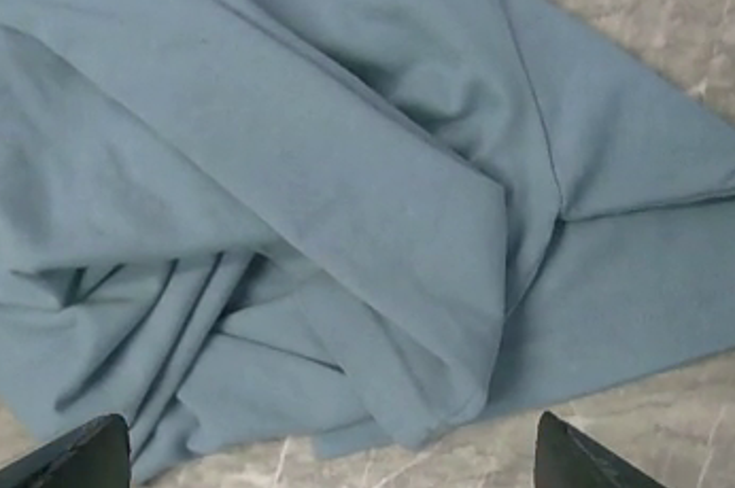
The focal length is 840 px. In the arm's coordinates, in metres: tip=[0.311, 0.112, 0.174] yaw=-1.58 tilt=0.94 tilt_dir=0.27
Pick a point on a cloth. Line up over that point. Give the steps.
Cloth: pixel (166, 37)
Going straight down, the gripper lands at: (507, 391)
Error right in the image ~ -0.128 m
Error up in the image ~ 0.138 m
Image right, in the arm's axes = (cos(yaw), sin(yaw)) = (cos(-1.58), sin(-1.58)) = (-0.009, -1.000)
Image up, in the arm's axes = (-sin(yaw), cos(yaw)) = (1.000, -0.009)
Move = error right * image right + error up * image up = -0.128 * (-0.009, -1.000) + 0.138 * (1.000, -0.009) = (0.139, 0.127) m
New position = tip + move = (0.311, 0.112) + (0.139, 0.127) = (0.450, 0.239) m
Length of the move = sqrt(0.139**2 + 0.127**2) = 0.188 m
Already lined up (within 0.02 m)? 0.188 >= 0.02, so no
